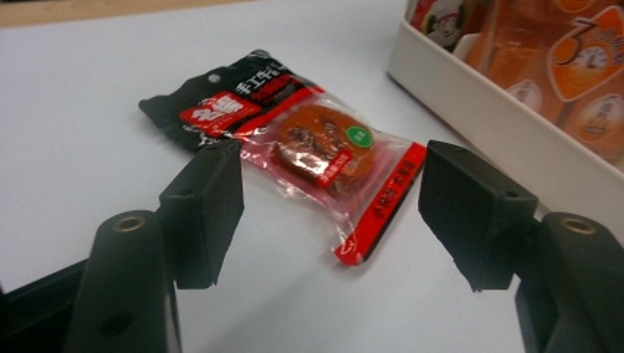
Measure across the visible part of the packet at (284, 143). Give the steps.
Physical size ≈ 15.5 cm
Endpoints: (186, 81), (394, 212)
Size in the image = √((394 − 186)² + (212 − 81)²) = 246 px
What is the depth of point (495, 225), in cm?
7.4
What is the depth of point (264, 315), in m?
0.14
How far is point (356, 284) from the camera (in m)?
0.16
